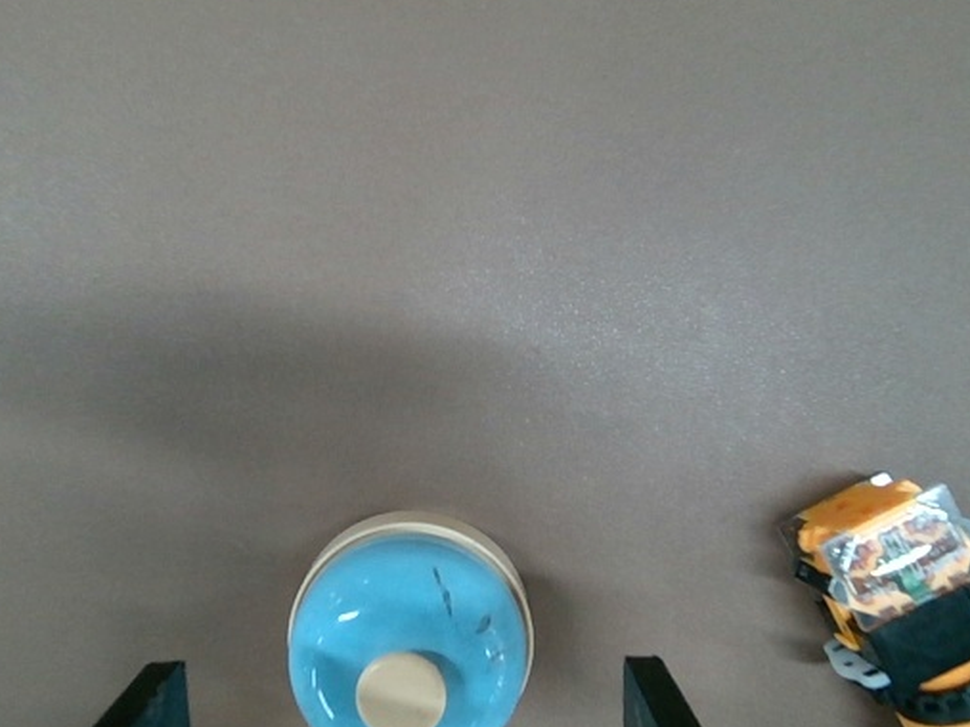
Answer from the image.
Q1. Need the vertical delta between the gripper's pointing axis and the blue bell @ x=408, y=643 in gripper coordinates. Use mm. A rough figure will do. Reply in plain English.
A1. I'd say 6 mm up.

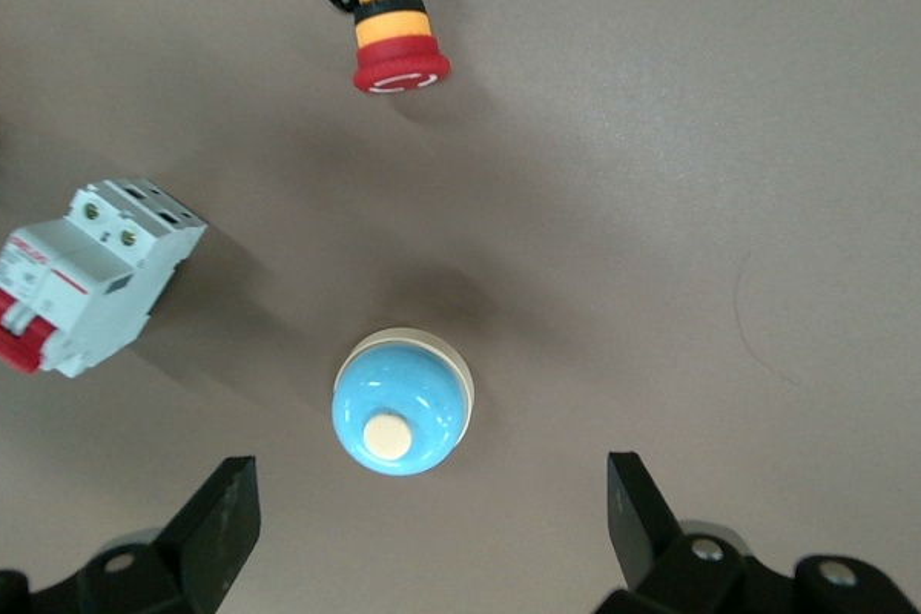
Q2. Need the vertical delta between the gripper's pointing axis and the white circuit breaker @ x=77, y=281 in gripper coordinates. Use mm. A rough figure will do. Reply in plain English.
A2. I'd say 41 mm up.

